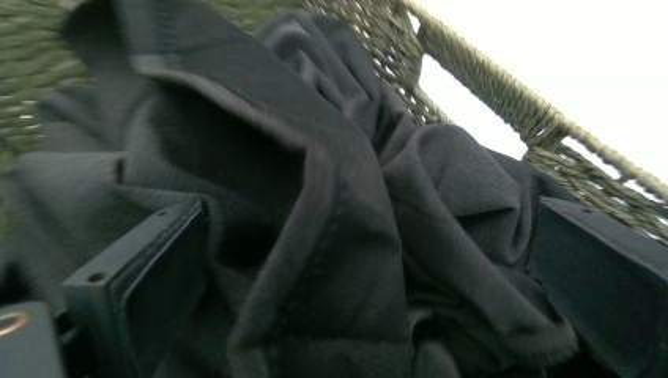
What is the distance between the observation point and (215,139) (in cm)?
9.2

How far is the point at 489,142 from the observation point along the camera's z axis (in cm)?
17.3

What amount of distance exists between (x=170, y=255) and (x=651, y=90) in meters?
0.431

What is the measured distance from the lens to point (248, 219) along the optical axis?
0.090m

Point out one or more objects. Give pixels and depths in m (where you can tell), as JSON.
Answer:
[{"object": "black garment", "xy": [331, 237]}, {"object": "basket wall", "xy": [504, 101], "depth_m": 0.149}]

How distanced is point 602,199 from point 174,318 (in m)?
0.154

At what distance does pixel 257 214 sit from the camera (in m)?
0.090

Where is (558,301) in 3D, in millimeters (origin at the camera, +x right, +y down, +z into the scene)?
(53, 27, 80)

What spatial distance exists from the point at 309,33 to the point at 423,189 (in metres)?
0.113

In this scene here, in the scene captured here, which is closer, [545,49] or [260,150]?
[260,150]

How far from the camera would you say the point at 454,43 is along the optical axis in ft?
0.525

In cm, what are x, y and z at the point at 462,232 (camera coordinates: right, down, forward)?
(4.5, 1.5, 12.0)

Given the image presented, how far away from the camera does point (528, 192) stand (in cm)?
14.3

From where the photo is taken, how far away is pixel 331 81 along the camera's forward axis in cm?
17.3

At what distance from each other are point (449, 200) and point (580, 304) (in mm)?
68

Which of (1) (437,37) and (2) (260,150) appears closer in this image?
(2) (260,150)

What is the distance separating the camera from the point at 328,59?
0.591ft
